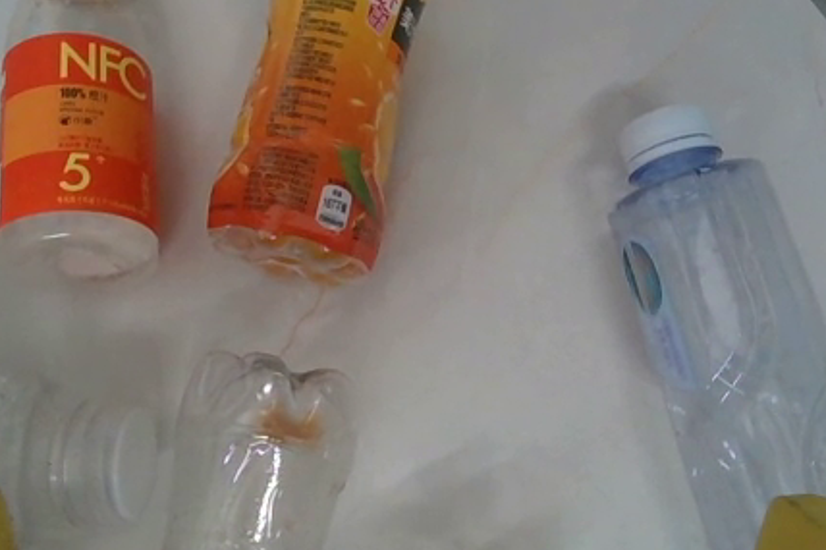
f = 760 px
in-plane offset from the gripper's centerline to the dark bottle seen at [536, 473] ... Not in this picture.
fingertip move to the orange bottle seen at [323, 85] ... Left: 2 cm, up: 1 cm, forward: 20 cm.
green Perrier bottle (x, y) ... Not in frame.
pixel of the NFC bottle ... [78, 114]
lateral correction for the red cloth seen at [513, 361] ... Not in this picture.
